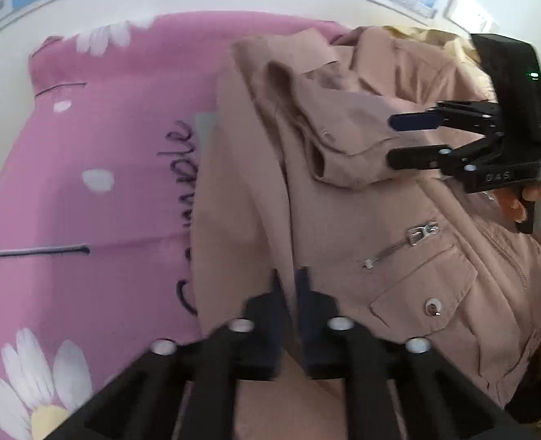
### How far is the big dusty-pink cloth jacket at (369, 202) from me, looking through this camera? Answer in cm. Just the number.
18.1

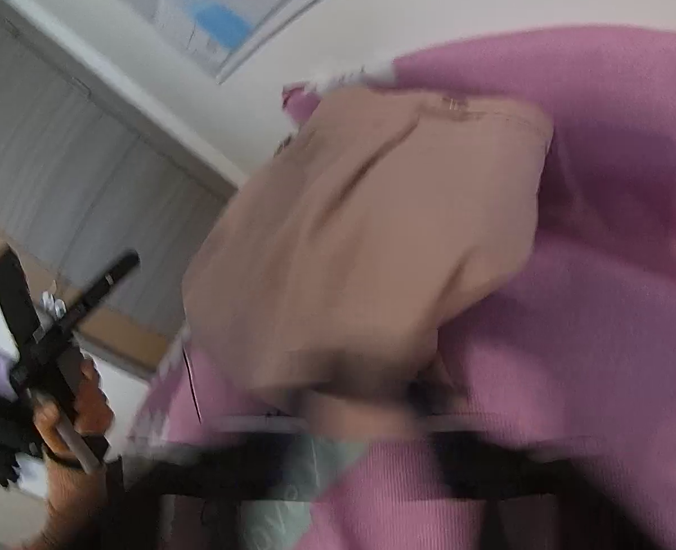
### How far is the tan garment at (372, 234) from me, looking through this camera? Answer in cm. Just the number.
15.9

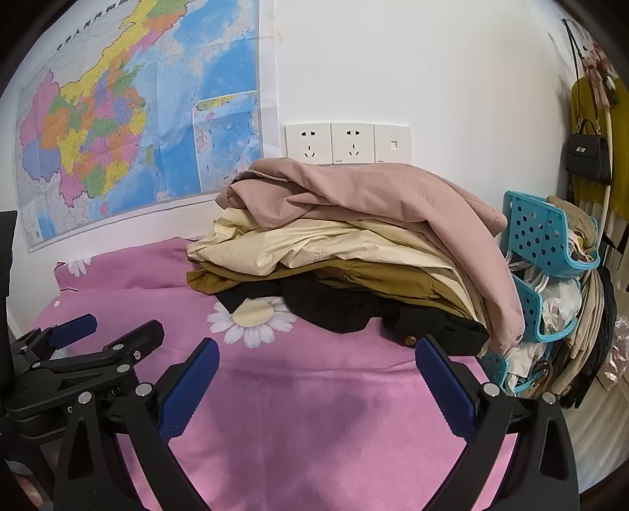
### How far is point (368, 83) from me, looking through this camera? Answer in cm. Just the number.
36.0

